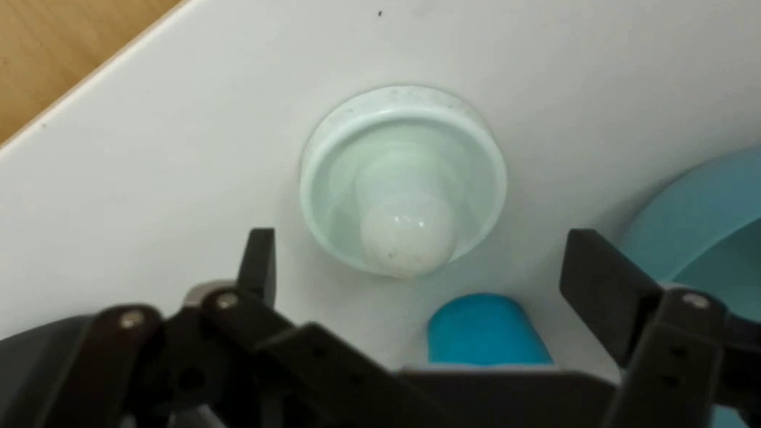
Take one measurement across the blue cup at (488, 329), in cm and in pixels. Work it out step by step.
Physical span ≈ 6.2 cm
Edges: (426, 329), (535, 329)
Span in the image = 535 - 426 = 109 px
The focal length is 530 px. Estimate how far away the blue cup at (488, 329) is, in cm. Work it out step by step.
Depth = focal length × physical span / span in the image = 530 × 6.2 / 109 = 30.1 cm
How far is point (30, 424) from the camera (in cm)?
26.5
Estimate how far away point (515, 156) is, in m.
0.274
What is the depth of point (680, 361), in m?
0.089
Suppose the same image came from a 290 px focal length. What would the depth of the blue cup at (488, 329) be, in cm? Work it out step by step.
Depth = focal length × physical span / span in the image = 290 × 6.2 / 109 = 16.5 cm
